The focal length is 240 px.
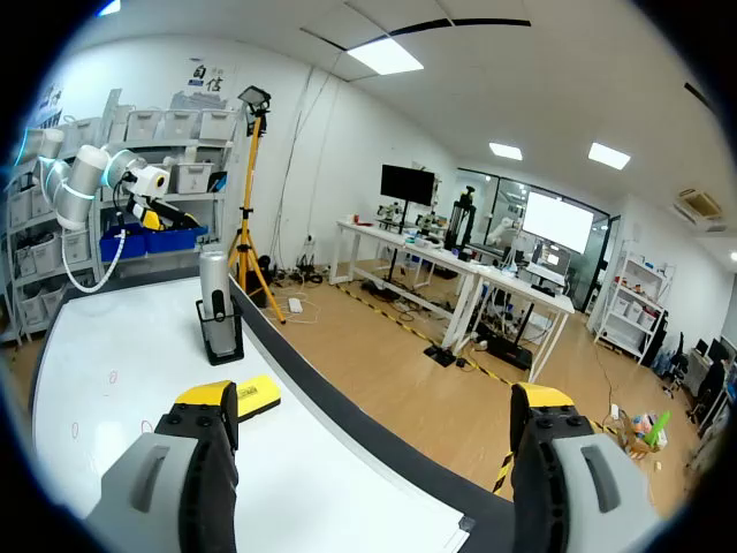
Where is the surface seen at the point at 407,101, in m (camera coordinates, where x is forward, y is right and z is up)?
(2.872, 0.483, 2.680)

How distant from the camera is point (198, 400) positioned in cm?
6.6

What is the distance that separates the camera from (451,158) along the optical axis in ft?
16.29

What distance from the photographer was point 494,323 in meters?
2.50

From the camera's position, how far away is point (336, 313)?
2.17 m

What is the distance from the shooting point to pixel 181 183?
120.8 centimetres

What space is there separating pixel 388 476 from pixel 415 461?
0.05 metres

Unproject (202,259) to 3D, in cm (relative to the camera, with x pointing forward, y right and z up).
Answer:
(31.4, -27.3, 3.5)

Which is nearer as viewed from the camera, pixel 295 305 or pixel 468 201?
pixel 295 305

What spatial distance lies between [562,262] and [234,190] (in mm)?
3064

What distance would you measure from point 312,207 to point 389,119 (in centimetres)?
196.0

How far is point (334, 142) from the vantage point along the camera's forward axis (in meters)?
2.69

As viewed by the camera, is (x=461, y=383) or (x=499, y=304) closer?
(x=461, y=383)

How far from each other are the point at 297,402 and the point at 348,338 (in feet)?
5.13

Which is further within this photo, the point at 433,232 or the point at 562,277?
the point at 433,232

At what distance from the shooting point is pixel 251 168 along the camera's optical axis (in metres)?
1.49

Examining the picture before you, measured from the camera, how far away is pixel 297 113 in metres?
2.16
